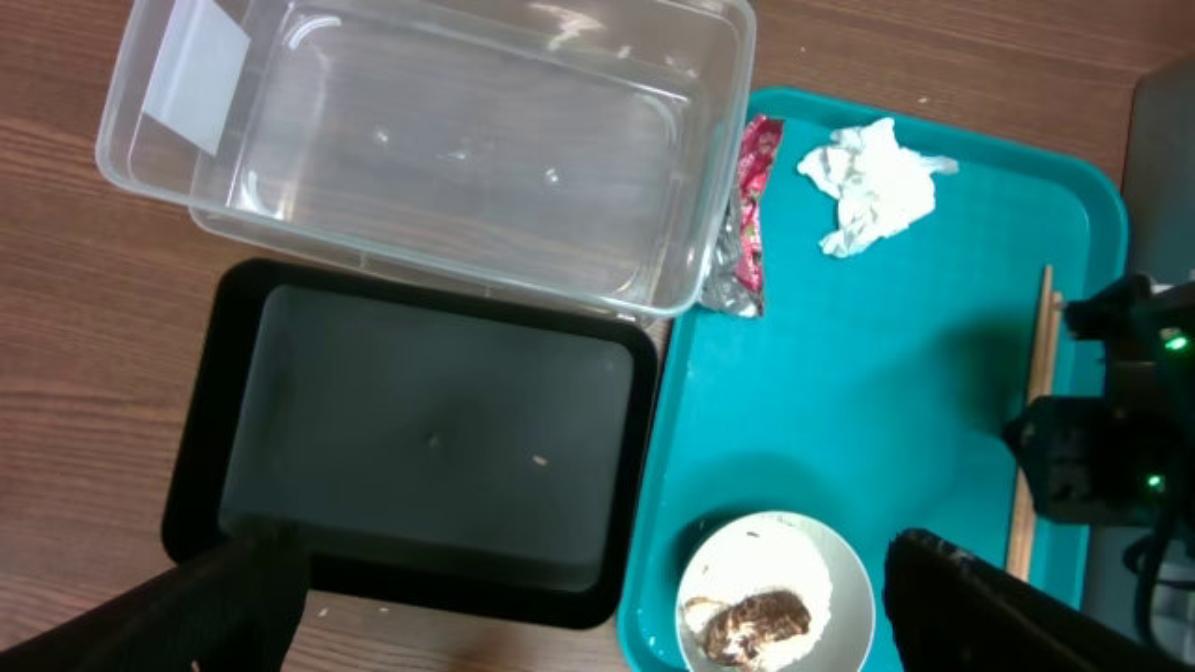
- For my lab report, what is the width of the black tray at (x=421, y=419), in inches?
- 10.9 in
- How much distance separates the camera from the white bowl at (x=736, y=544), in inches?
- 15.5 in
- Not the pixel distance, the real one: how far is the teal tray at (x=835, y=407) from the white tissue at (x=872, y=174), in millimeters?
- 159 mm
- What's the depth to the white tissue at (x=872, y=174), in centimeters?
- 40.3 cm
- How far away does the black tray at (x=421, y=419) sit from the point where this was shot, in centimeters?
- 39.6 cm
